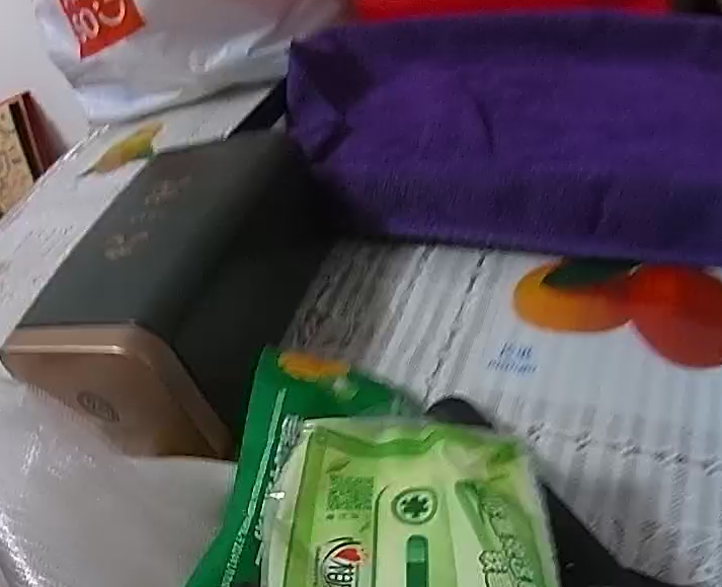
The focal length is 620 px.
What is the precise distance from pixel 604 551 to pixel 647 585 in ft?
0.048

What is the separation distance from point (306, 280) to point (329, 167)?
0.048 meters

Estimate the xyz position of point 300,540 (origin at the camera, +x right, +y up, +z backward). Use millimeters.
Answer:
(-12, -45, -109)

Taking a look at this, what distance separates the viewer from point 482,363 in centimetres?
21.1

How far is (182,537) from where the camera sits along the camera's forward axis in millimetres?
128

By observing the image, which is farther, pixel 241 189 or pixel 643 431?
pixel 241 189

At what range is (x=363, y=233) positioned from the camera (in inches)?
10.70

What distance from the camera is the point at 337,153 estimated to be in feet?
1.114

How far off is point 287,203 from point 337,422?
0.127 m

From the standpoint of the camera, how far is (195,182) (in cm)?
23.3

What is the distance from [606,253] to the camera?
0.744 feet

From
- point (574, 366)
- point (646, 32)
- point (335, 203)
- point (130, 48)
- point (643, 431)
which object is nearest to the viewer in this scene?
point (643, 431)

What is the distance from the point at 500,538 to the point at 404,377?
0.364ft

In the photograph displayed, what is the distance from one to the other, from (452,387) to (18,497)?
140mm

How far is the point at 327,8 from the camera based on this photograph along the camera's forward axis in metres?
0.463

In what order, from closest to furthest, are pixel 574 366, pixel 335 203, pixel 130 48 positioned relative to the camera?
pixel 574 366
pixel 335 203
pixel 130 48

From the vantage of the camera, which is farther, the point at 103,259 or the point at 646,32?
the point at 646,32

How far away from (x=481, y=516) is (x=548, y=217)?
147 mm

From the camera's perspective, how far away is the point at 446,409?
0.197 m

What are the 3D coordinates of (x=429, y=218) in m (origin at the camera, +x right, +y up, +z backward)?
(0.027, 0.031, -0.251)

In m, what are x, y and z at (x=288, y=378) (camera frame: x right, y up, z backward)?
(-0.022, -0.025, -0.185)

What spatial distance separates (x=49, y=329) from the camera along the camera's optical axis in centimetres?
19.3

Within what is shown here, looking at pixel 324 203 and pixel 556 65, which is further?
pixel 556 65
